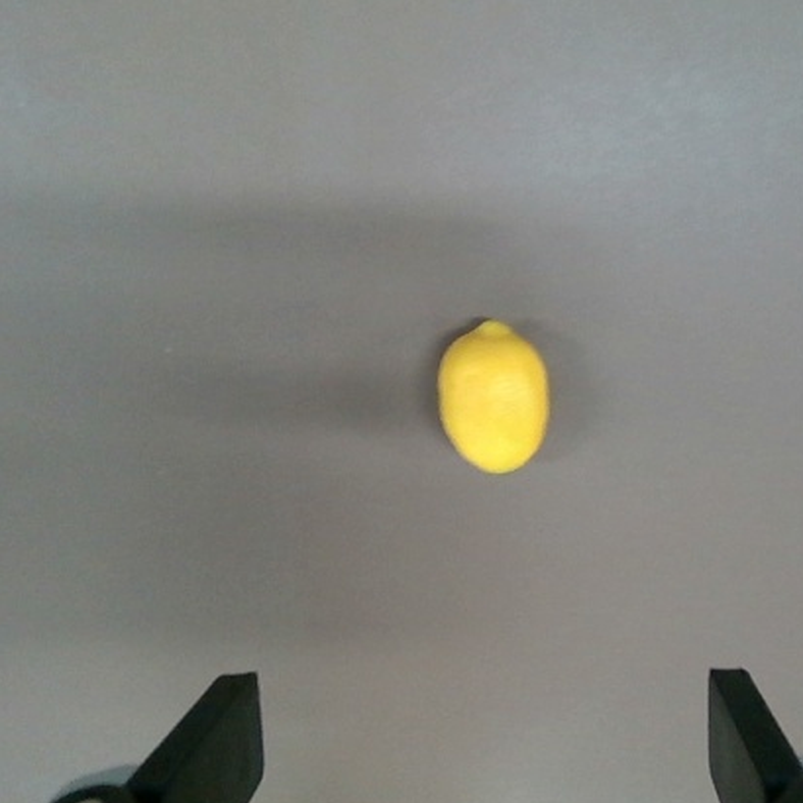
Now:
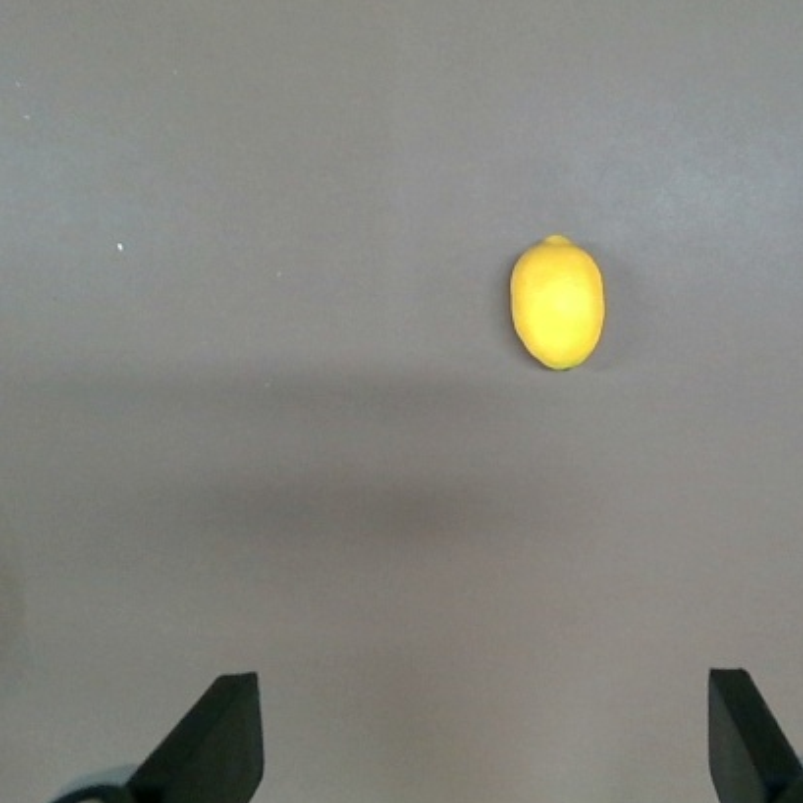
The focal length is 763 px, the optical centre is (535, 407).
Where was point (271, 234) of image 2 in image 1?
[157, 305]
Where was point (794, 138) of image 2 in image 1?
[774, 204]
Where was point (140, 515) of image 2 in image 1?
[27, 609]
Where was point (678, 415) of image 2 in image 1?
[631, 507]
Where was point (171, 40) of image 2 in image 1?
[13, 66]
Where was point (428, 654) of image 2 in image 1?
[358, 745]
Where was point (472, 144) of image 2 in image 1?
[394, 203]
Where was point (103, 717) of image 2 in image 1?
out of view
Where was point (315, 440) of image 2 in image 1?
[222, 532]
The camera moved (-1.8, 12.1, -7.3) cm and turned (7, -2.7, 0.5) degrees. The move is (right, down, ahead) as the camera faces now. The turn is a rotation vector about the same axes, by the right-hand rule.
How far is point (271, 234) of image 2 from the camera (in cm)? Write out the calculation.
Same point in image 1: (157, 305)
Lens distortion: small
Corrected for the turn = (157, 305) rotated by (-7, 2.7, -0.5) degrees = (203, 403)
Shift in y = 403 - 234 = 169 px
Pixels from centre = 403 - 407 = -4 px
Depth = (focal length · move down - pixels from centre · move ahead) / shift = (763 · 12.1 - (-4) · (-7.3)) / 169 = (9232.3 - 29.2) / 169 = 9203.1 / 169 = 54.5 cm
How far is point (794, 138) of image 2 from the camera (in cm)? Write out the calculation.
Same point in image 1: (774, 204)
Lens distortion: small
Corrected for the turn = (774, 204) rotated by (-7, 2.7, -0.5) degrees = (806, 297)
Shift in y = 297 - 138 = 159 px
Pixels from centre = 297 - 407 = -110 px
Depth = (focal length · move down - pixels from centre · move ahead) / shift = (763 · 12.1 - (-110) · (-7.3)) / 159 = (9232.3 - 803) / 159 = 8429.3 / 159 = 53.0 cm
